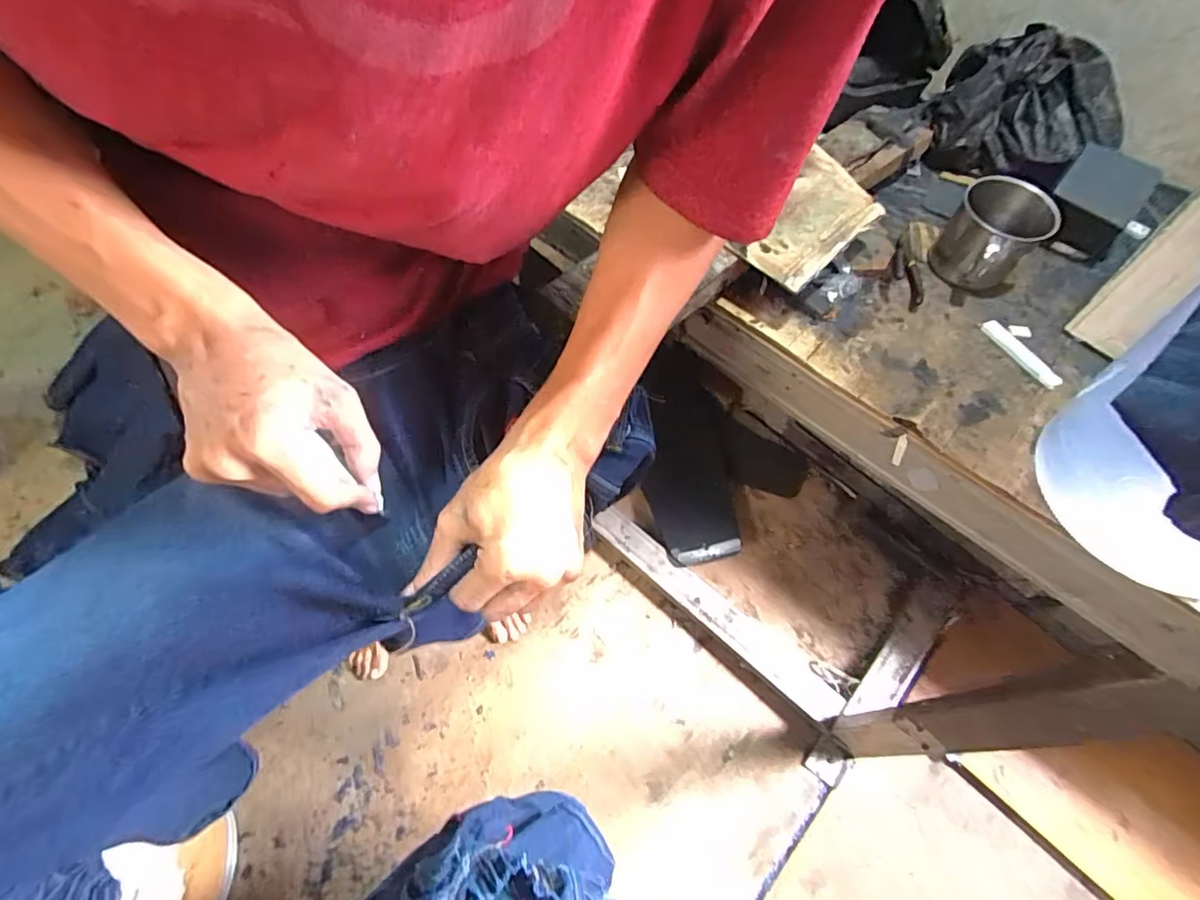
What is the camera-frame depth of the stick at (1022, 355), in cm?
50.9
